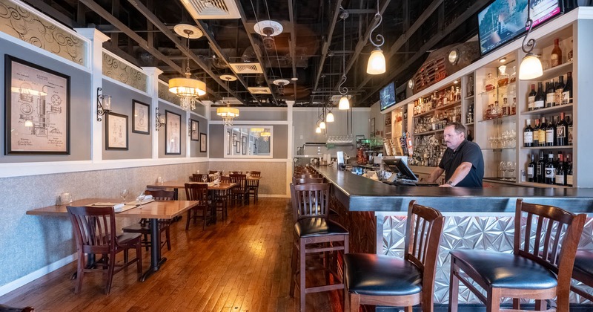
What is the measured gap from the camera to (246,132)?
9.59m

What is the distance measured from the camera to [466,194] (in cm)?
207

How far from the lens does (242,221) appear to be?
232 inches

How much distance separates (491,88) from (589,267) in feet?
9.00

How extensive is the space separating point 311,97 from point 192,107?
4678 mm

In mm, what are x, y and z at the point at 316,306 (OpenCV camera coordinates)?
(184, 1408, 2580)

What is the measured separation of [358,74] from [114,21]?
17.5 feet

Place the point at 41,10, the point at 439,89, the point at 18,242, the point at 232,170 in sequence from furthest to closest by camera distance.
the point at 232,170 > the point at 439,89 > the point at 41,10 > the point at 18,242

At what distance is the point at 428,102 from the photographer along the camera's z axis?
534cm

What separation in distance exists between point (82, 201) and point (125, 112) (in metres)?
1.87

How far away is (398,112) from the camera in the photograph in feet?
22.5

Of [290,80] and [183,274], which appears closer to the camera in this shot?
[183,274]

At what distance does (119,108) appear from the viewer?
4.69m

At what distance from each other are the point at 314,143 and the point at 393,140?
3.32 meters

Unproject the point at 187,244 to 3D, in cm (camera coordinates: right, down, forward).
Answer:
(-174, 141, 441)

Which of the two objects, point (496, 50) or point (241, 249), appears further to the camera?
point (241, 249)

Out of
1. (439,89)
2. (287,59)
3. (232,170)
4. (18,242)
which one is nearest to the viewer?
(18,242)

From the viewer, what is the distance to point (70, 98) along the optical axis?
11.8 ft

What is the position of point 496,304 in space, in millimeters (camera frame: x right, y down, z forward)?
(965, 718, 1328)

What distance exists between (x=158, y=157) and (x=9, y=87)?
3222 mm

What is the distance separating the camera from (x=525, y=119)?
304 centimetres

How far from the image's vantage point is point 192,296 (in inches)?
109

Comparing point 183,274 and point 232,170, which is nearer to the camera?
point 183,274
